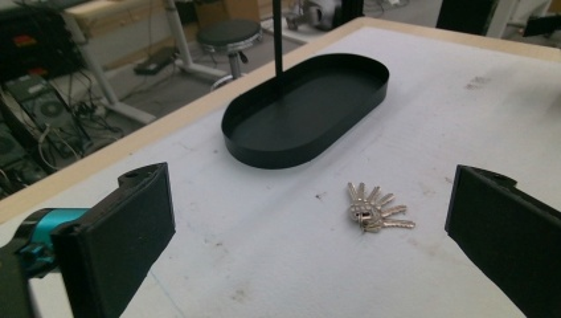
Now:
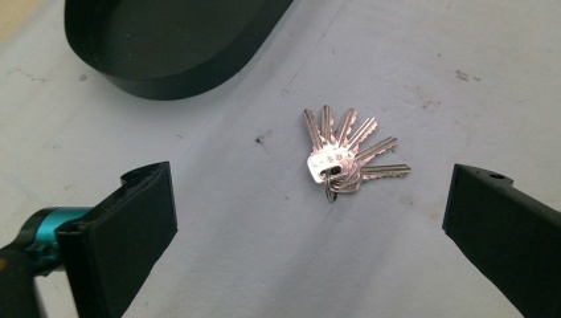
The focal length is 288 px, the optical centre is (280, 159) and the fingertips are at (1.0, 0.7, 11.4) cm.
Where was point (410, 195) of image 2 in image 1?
[415, 239]
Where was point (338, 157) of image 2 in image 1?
[368, 208]
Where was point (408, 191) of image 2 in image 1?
[413, 237]
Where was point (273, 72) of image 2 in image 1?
[330, 164]
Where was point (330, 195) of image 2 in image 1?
[361, 231]
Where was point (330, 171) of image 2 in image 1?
[362, 214]
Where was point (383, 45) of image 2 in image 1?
[399, 159]
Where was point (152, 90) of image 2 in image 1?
[254, 159]
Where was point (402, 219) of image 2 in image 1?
[409, 252]
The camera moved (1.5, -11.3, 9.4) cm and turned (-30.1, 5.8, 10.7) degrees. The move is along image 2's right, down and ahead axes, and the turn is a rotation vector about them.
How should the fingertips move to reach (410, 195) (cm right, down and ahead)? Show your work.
Same point in image 1: (415, 239)
Lens distortion: small
Corrected for the turn = (415, 239) rotated by (30.1, -5.8, -10.7) degrees = (380, 61)
Parallax in y = 61 - 195 = -134 px
Pixels from centre = 61 - 159 = -98 px
Depth = (focal length * move down - pixels from centre * move ahead) / parallax = (288 * (-11.3) - (-98) * 9.4) / (-134) = (-3254.4 - (-921.2)) / (-134) = -2333.2 / (-134) = 17.4 cm
Right of the camera = (x - centre x) * depth / focal length = (410 - 280) * 17.4 / 288 = 7.9 cm
Down from the camera = (y - centre y) * depth / focal length = (195 - 159) * 17.4 / 288 = 2.2 cm
Offset = (right, down, depth) - fingertips = (7.9, 2.2, 17.4) - (1.0, 0.7, 11.4) = (6.9, 1.5, 6.0) cm
Is that point where the fingertips would close? no
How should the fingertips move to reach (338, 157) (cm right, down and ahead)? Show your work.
Same point in image 1: (368, 208)
Lens distortion: small
Corrected for the turn = (368, 208) rotated by (30.1, -5.8, -10.7) degrees = (334, 37)
Parallax in y = 37 - 157 = -120 px
Pixels from centre = 37 - 159 = -122 px
Depth = (focal length * move down - pixels from centre * move ahead) / parallax = (288 * (-11.3) - (-122) * 9.4) / (-120) = (-3254.4 - (-1146.8)) / (-120) = -2107.6 / (-120) = 17.6 cm
Right of the camera = (x - centre x) * depth / focal length = (338 - 280) * 17.6 / 288 = 3.5 cm
Down from the camera = (y - centre y) * depth / focal length = (157 - 159) * 17.6 / 288 = -0.1 cm
Offset = (right, down, depth) - fingertips = (3.5, -0.1, 17.6) - (1.0, 0.7, 11.4) = (2.5, -0.8, 6.2) cm
Is that point where the fingertips would close? no
